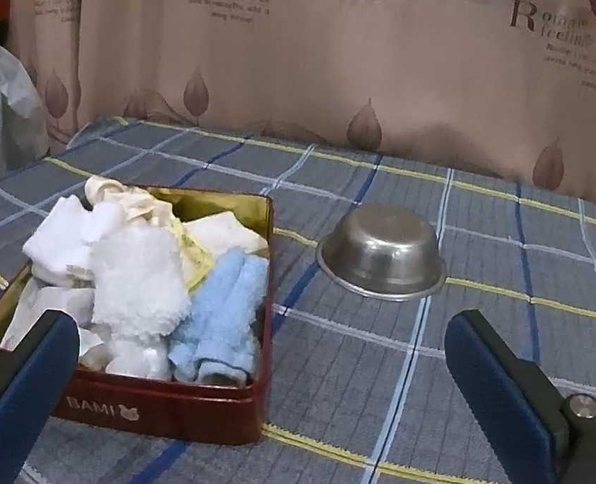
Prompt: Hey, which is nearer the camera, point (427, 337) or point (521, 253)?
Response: point (427, 337)

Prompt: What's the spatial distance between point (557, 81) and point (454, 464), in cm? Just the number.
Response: 50.8

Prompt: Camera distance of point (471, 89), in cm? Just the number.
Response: 54.5

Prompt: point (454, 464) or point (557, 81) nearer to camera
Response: point (454, 464)

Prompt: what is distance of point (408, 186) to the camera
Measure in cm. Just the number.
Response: 57.3

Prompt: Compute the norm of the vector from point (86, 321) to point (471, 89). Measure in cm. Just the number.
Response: 54.2

